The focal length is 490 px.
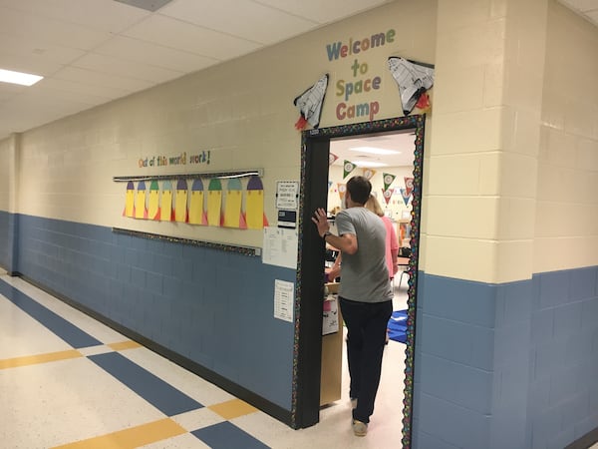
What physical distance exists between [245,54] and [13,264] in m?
7.04

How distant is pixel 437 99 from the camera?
7.56ft

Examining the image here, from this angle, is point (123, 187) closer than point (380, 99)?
No

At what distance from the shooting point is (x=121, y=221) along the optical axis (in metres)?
5.36

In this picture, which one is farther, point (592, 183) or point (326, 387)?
point (326, 387)

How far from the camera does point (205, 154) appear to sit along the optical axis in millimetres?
4066

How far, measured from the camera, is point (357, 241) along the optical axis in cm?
317

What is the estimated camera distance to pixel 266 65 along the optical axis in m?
3.48

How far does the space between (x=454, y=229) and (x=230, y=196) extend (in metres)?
2.00

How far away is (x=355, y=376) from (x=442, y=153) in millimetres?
1911

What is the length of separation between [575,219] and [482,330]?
3.70 ft

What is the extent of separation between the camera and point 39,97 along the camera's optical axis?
5.57 metres

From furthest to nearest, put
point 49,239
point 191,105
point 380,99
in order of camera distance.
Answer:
point 49,239, point 191,105, point 380,99

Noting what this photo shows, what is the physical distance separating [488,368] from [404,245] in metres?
8.01

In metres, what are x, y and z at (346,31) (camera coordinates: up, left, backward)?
(1.13, -0.28, -2.88)

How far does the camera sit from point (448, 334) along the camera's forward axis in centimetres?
227

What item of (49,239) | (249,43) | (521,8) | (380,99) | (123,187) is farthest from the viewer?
(49,239)

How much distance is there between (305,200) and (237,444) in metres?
1.55

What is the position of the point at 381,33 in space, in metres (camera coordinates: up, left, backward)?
(1.04, -0.45, -2.68)

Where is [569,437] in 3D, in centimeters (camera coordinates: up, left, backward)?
(-124, -158, -287)

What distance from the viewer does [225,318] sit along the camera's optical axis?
3.84 metres

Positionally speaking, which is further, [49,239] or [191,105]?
[49,239]

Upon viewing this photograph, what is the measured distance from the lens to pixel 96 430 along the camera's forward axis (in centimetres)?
309
